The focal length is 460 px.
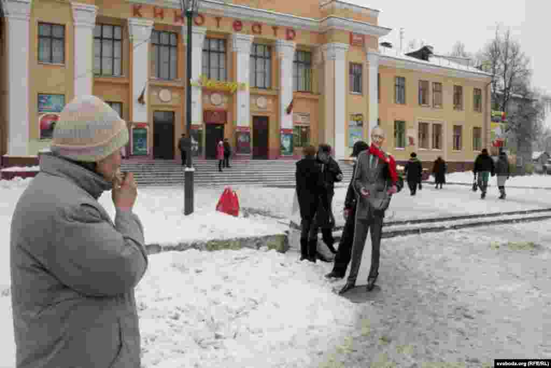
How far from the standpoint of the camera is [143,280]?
207 inches

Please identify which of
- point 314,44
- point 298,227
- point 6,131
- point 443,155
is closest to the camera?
point 298,227

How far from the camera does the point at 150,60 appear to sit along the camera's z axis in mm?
27594

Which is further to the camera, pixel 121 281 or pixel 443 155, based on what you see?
pixel 443 155

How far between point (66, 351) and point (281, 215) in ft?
33.4

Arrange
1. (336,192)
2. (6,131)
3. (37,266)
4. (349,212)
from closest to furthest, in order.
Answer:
(37,266) < (349,212) < (336,192) < (6,131)

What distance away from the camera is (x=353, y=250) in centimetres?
582

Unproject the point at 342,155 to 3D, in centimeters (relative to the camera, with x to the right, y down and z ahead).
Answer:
(463, -197, 3155)

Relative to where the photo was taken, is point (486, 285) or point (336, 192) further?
point (336, 192)

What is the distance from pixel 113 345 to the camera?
1.68 m

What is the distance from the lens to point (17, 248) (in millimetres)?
1600

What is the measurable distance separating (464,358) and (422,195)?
14.7 metres

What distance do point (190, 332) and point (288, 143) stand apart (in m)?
26.9

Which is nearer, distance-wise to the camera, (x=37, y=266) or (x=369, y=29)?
(x=37, y=266)

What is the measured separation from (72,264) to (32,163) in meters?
24.0

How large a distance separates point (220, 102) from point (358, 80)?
34.5ft

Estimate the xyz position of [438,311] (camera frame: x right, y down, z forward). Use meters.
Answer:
(1.88, 1.47, 5.25)

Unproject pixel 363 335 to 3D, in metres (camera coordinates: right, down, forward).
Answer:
(0.88, 1.51, 4.55)

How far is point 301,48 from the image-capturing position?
105 feet

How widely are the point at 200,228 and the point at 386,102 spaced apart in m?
32.3

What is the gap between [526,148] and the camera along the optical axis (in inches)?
2074

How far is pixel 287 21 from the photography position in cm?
3019

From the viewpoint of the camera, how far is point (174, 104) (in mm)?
28109
